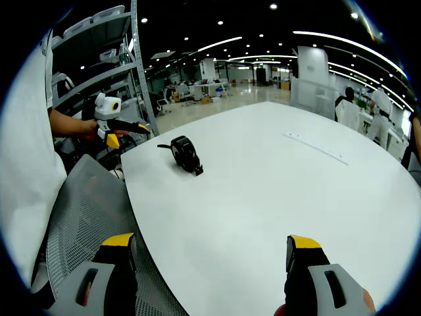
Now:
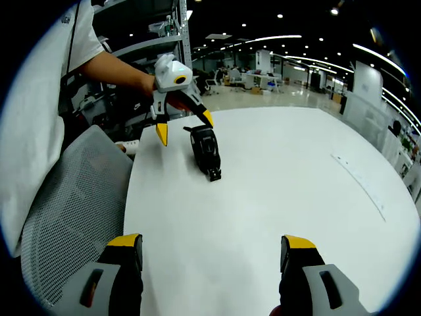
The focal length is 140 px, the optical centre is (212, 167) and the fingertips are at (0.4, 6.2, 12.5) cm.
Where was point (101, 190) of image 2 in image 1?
[108, 211]
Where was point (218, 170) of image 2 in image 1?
[199, 166]
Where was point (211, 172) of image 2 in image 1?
[195, 168]
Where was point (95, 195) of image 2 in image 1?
[105, 216]
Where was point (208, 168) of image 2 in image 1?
[192, 166]
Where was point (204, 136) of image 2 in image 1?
[183, 143]
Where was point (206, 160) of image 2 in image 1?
[188, 162]
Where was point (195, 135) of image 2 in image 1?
[176, 145]
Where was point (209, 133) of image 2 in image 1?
[186, 140]
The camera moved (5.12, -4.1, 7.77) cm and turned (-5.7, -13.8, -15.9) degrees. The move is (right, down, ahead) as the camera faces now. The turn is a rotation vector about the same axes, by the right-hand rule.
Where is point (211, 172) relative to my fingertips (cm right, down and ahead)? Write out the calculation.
Match in image 1: (195, 168)
Lens distortion: small
Corrected for the turn = (195, 168) rotated by (5.7, 13.8, 15.9) degrees = (231, 154)
Disparity in x = 231 - 211 = 20 px
Pixels from centre = 231 - 212 = 19 px
Depth = (focal length · move right - pixels from centre · move ahead) / disparity = (140 · 5.12 - 19 · 7.77) / 20 = (716.8 - 147.63) / 20 = 569.17 / 20 = 28.5 cm
Right of the camera ≈ -0.1 cm
Down from the camera ≈ 0.9 cm
Offset = (right, down, depth) - fingertips = (-0.1, 0.9, 28.5) - (0.4, 6.2, 12.5) = (-0.5, -5.3, 16.0) cm
Is that point where the fingertips would close? no
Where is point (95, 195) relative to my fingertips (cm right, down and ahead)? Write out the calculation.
Match in image 1: (105, 216)
Lens distortion: too large to triangulate
Estimated depth ≈ 20.7 cm
Right of the camera ≈ -23.7 cm
Down from the camera ≈ 5.8 cm
Offset = (right, down, depth) - fingertips = (-23.7, 5.8, 20.7) - (0.4, 6.2, 12.5) = (-24.1, -0.4, 8.2) cm
Is that point where the fingertips would close? no
